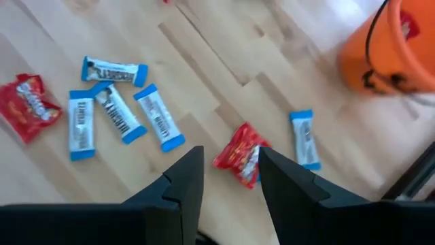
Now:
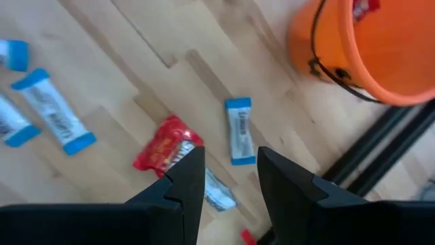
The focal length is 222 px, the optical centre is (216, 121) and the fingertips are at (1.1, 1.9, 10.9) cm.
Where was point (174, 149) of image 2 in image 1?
[248, 152]
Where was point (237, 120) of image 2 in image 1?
[301, 128]
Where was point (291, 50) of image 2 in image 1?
[343, 71]
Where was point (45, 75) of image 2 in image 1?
[155, 88]
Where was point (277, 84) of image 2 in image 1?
[332, 100]
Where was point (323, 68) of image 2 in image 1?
[378, 76]
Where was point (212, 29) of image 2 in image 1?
[276, 57]
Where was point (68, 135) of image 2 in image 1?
[166, 135]
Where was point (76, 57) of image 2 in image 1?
[176, 76]
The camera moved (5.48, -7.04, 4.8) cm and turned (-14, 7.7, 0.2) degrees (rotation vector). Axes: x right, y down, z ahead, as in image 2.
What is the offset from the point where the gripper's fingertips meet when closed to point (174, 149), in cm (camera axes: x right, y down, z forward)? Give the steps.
Same point in image 1: (248, 152)
Lens distortion: small
With the camera's turn undone = (248, 152) rotated by (14, -7.7, -0.2) degrees = (218, 97)
Disparity in y = 97 − 149 = -52 px
Pixels from centre = 97 − 121 = -24 px
Depth = (focal length × move down − pixels from centre × move ahead) ÷ disparity = (222 × (-7.04) − (-24) × 4.8) ÷ (-52) = (-1562.88 − (-115.2)) ÷ (-52) = -1447.68 ÷ (-52) = 27.8 cm
Right of the camera = (x − centre x) × depth ÷ focal length = (174 − 216) × 27.8 ÷ 222 = -5.3 cm
Down from the camera = (y − centre y) × depth ÷ focal length = (149 − 121) × 27.8 ÷ 222 = 3.5 cm
From the fingertips = (right, down, depth) − fingertips = (-5.3, 3.5, 27.8) − (1.1, 1.9, 10.9) = (-6.4, 1.6, 16.9) cm
If I closed now, would that point be between the fingertips? no
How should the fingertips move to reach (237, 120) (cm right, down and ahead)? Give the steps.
Same point in image 1: (301, 128)
Lens distortion: small
With the camera's turn undone = (301, 128) rotated by (14, -7.7, -0.2) degrees = (270, 74)
Disparity in y = 74 − 120 = -46 px
Pixels from centre = 74 − 121 = -47 px
Depth = (focal length × move down − pixels from centre × move ahead) ÷ disparity = (222 × (-7.04) − (-47) × 4.8) ÷ (-46) = (-1562.88 − (-225.6)) ÷ (-46) = -1337.28 ÷ (-46) = 29.1 cm
Right of the camera = (x − centre x) × depth ÷ focal length = (237 − 216) × 29.1 ÷ 222 = 2.8 cm
Down from the camera = (y − centre y) × depth ÷ focal length = (120 − 121) × 29.1 ÷ 222 = -0.1 cm
From the fingertips = (right, down, depth) − fingertips = (2.8, -0.1, 29.1) − (1.1, 1.9, 10.9) = (1.7, -2.0, 18.2) cm
If I closed now, would that point be between the fingertips? no
